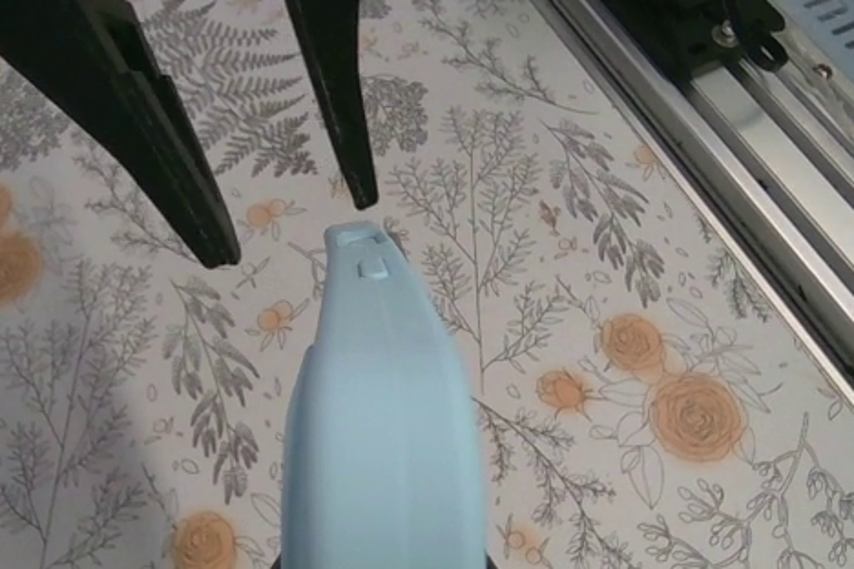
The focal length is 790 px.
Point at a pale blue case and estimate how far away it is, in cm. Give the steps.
Position in the image: (382, 462)
Edges: (285, 479), (484, 479)
Span in pixels = 484 − 285 = 199 px
Real span ≈ 1.7 cm
Depth = focal length × real span ÷ span in pixels = 790 × 1.7 ÷ 199 = 6.7 cm
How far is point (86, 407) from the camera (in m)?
0.354
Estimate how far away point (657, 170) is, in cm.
39.3
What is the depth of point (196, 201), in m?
0.173
